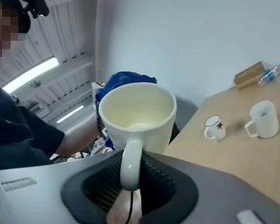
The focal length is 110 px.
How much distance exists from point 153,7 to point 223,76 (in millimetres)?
870

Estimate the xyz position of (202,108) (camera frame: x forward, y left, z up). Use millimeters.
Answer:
(836, -535, 21)

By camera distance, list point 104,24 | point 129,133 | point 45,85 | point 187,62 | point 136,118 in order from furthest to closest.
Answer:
point 45,85 > point 104,24 > point 187,62 > point 136,118 > point 129,133

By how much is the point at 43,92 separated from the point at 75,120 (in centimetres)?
162.9

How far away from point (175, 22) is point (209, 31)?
0.298 meters

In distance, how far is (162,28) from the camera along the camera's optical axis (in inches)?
31.90

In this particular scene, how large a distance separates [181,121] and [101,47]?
1.922 m

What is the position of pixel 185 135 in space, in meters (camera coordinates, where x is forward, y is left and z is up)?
(0.697, -0.308, -0.162)

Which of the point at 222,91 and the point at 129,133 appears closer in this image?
the point at 129,133

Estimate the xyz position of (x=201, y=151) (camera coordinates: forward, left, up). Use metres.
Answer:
(0.461, -0.291, -0.192)

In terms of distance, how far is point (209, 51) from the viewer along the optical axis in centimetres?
67.0

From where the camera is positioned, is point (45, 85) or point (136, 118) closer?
point (136, 118)

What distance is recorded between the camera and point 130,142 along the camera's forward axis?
0.105 metres

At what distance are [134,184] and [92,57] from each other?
2800 mm

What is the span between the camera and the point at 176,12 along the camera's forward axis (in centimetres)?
62.0

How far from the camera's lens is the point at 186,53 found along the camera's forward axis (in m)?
0.826

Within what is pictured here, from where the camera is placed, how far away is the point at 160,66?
1162mm

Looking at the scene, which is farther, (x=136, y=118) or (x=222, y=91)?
(x=222, y=91)

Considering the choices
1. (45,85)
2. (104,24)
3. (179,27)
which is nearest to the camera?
(179,27)

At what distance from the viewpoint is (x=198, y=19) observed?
55.9cm

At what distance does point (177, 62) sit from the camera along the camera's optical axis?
0.959m

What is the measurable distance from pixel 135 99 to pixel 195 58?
3.057 feet

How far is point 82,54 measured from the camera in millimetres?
2122
